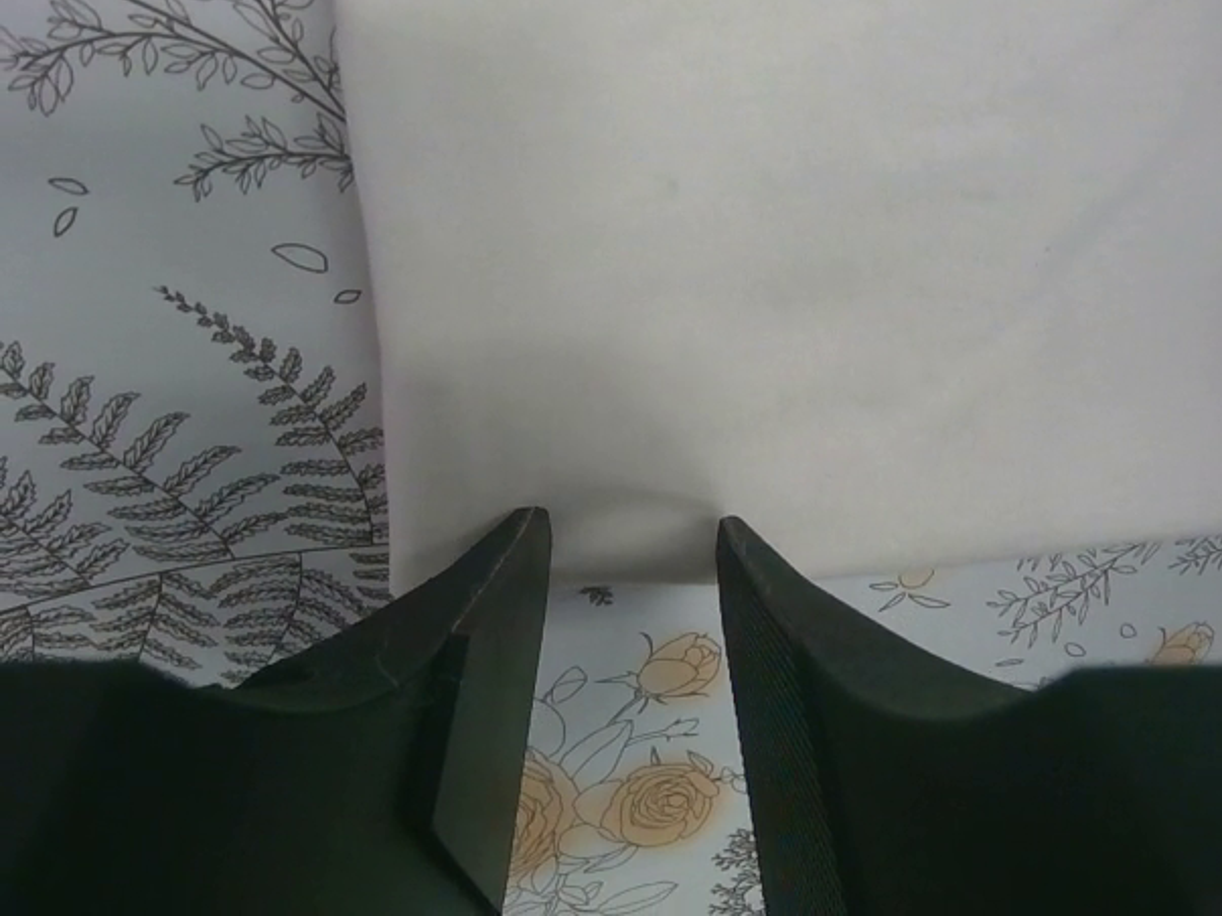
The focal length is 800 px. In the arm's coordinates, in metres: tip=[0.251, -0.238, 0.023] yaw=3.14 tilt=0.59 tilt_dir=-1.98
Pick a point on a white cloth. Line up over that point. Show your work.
White cloth: at (884, 252)
Where the gripper would land: (623, 529)
Gap right in the picture: about 0.048 m
Gap up in the picture: about 0.050 m
Picture right, in the arm's axes = (cos(yaw), sin(yaw)) = (cos(3.14), sin(3.14)) = (-1.000, 0.002)
Picture up, in the arm's axes = (-sin(yaw), cos(yaw)) = (-0.002, -1.000)
Move = gap right * picture right + gap up * picture up = 0.048 * (-1.000, 0.002) + 0.050 * (-0.002, -1.000) = (-0.048, -0.050) m
Target = tip + move = (0.251, -0.238) + (-0.048, -0.050) = (0.203, -0.288) m
Length of the move = sqrt((-0.048)^2 + (-0.050)^2) = 0.069 m
Lined up to begin with (within 0.02 m)? 0.069 >= 0.02, so no
